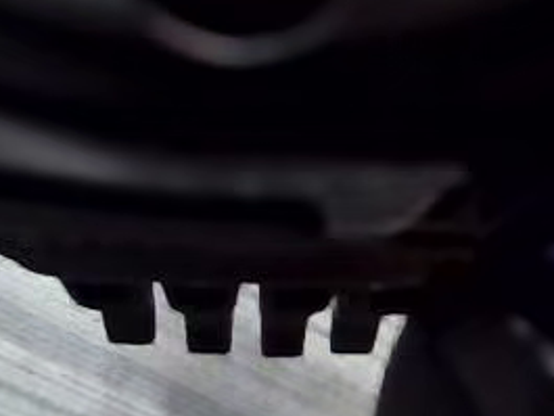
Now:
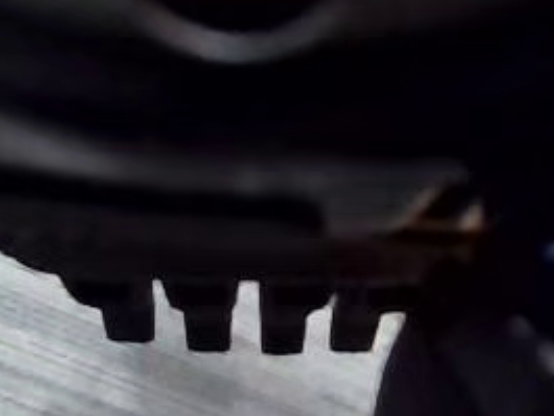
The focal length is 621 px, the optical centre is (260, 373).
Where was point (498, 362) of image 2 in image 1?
on the gripper
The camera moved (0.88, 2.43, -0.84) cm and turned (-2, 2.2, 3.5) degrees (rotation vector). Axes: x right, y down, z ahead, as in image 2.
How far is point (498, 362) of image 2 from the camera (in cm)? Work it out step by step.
Match in image 1: it moves with the camera, so can't triangulate
Depth by eye ≈ 5.7 cm
